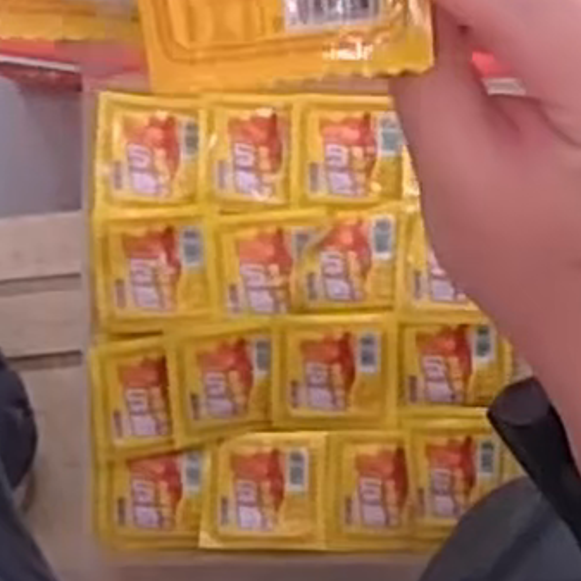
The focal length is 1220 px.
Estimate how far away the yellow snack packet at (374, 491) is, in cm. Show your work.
Endpoints: (369, 432), (368, 551)
Actual size ≈ 6.7 cm
Size in pixels = sqrt((369 - 368)^2 + (551 - 432)^2) = 119 px
Distance from the camera = focal length * actual size / size in pixels = 1220 * 6.7 / 119 = 68.7 cm
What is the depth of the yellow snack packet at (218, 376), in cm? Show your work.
Endpoints: (222, 327), (222, 435)
Actual size ≈ 6.0 cm
Size in pixels = 435 - 327 = 108 px
Distance from the camera = focal length * actual size / size in pixels = 1220 * 6.0 / 108 = 67.8 cm
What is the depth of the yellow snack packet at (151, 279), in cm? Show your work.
Endpoints: (91, 270), (211, 270)
Actual size ≈ 6.6 cm
Size in pixels = 211 - 91 = 120 px
Distance from the camera = focal length * actual size / size in pixels = 1220 * 6.6 / 120 = 67.1 cm
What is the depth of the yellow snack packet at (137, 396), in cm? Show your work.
Endpoints: (132, 338), (132, 454)
Actual size ≈ 6.4 cm
Size in pixels = 454 - 338 = 116 px
Distance from the camera = focal length * actual size / size in pixels = 1220 * 6.4 / 116 = 67.3 cm
